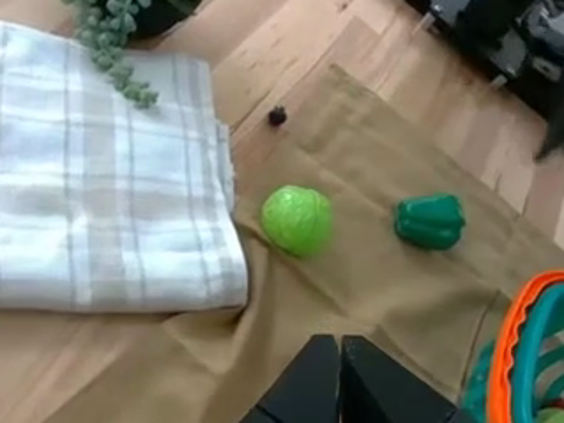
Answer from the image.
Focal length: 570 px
Compared with the green pepper, is the green ball on the right or the left in the picture? Left.
Robot gripper fingers open to 7 cm: is the green ball narrow enough to fit between them? Yes or no? Yes.
is a 3 cm opening between the fingers wide enough for the green pepper? Yes or no? No.
